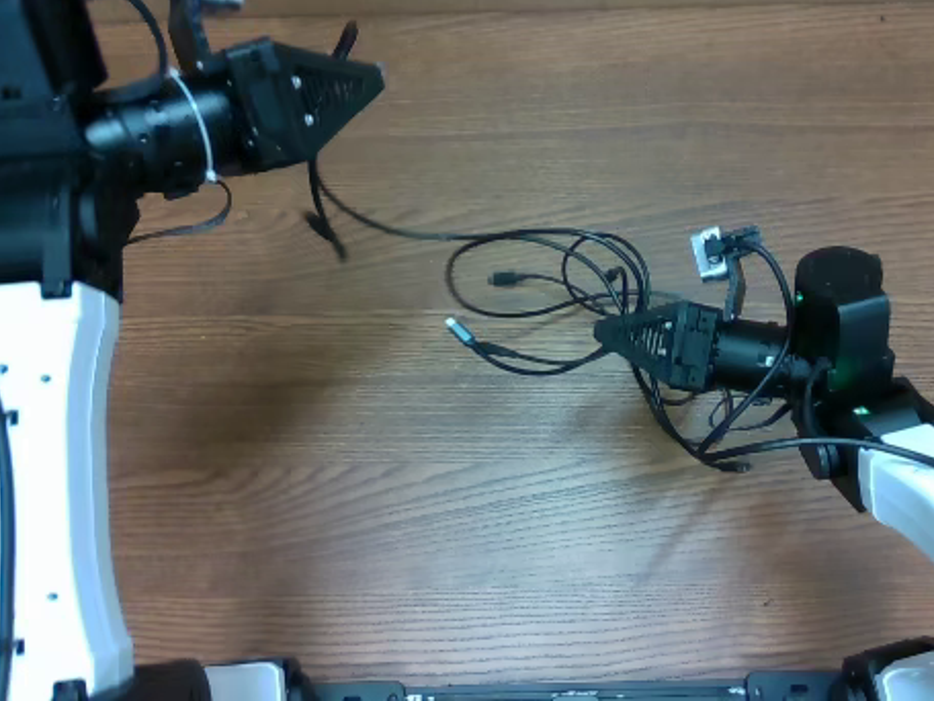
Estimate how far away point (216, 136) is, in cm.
50.9
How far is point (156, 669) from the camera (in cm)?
45.8
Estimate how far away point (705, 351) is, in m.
0.693
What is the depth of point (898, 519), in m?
0.589
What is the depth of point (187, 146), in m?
0.502
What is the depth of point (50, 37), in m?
0.442
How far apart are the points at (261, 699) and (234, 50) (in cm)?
42.9
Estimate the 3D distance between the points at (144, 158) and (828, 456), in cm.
46.6
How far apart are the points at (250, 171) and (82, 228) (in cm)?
12.4
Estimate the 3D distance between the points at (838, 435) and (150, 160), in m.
0.461
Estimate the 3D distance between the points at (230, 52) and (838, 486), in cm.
48.1
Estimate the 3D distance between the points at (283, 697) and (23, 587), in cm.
33.4
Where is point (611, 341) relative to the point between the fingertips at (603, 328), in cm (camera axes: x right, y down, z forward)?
0.6, 1.0, -0.8
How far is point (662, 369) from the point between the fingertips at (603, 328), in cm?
6.6
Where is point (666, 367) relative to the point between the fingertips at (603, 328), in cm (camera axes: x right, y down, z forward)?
4.6, 3.1, -4.1
